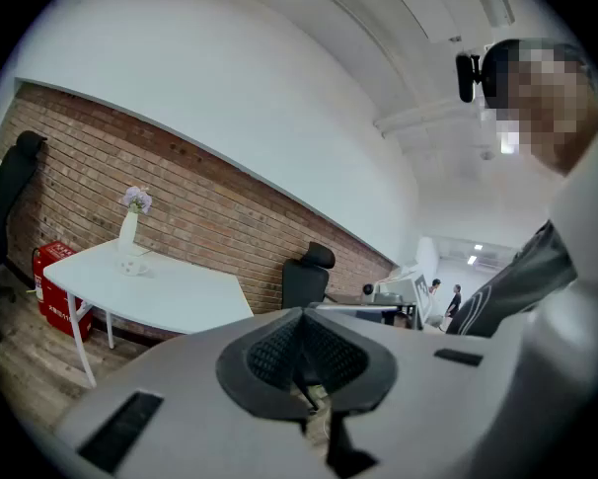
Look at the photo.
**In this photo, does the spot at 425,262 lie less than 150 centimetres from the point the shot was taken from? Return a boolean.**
False

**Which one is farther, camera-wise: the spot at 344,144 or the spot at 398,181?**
The spot at 398,181.

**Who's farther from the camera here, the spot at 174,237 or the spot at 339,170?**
The spot at 339,170.

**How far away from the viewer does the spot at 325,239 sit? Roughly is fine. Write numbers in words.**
One hundred forty-three centimetres.

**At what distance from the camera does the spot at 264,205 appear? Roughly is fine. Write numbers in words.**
One hundred six centimetres.

